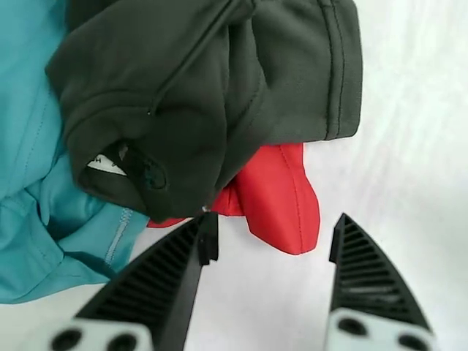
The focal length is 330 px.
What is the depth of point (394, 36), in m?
0.188
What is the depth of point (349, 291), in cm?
8.7
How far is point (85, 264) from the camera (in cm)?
22.2
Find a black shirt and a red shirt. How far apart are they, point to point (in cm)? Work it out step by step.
Black shirt: pixel (220, 95), depth ≈ 14.9 cm
Red shirt: pixel (278, 198), depth ≈ 18.9 cm
Offset in the image plane ≈ 5.8 cm
Depth offset = 18.9 − 14.9 = 4.0 cm
Straight-line distance = √(offset in the image plane² + depth offset²) = √(5.8² + 4.0²) = 7.0 cm
